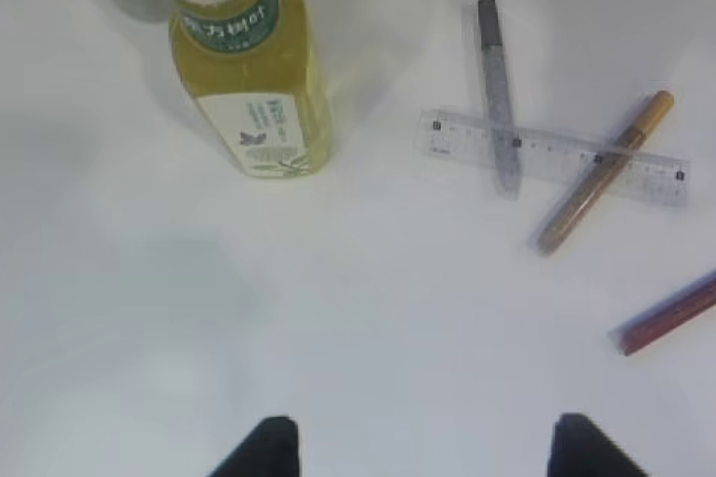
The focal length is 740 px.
The red pen at pixel 674,312 within 200 millimeters of the fingers' ends? (yes/no)
Answer: no
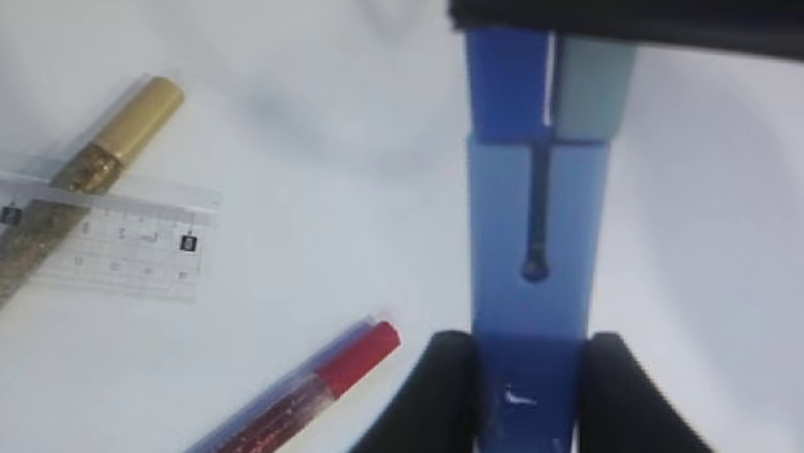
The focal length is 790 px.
The blue scissors at pixel 548,92 within 100 millimeters of the fingers' ends? (yes/no)
Answer: yes
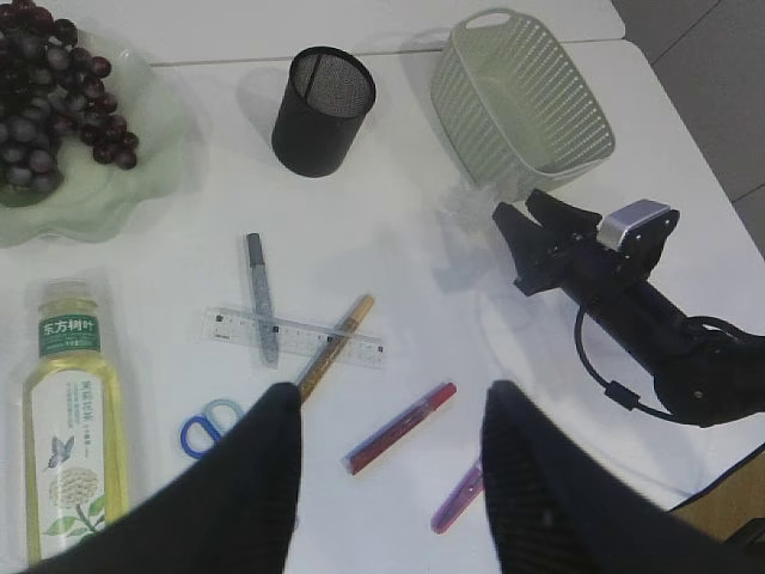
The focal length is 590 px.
The bottle at pixel 75,460 within 220 millimeters of the fingers' ends? (yes/no)
Answer: no
